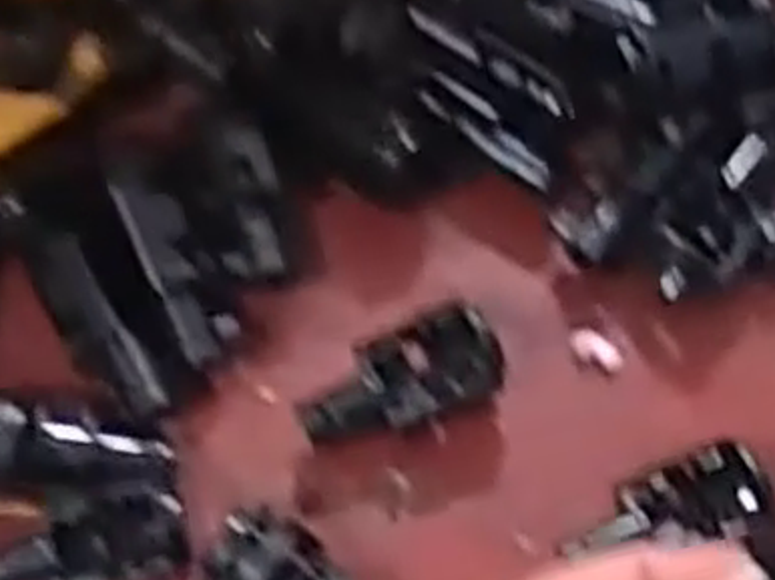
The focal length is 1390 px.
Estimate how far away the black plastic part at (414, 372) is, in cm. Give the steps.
Endpoints: (299, 418), (500, 339)
Actual size ≈ 5.6 cm
Size in the image = sqrt((500 - 299)^2 + (418 - 339)^2) = 216 px
Depth = focal length * actual size / size in the image = 1390 * 5.6 / 216 = 36.0 cm
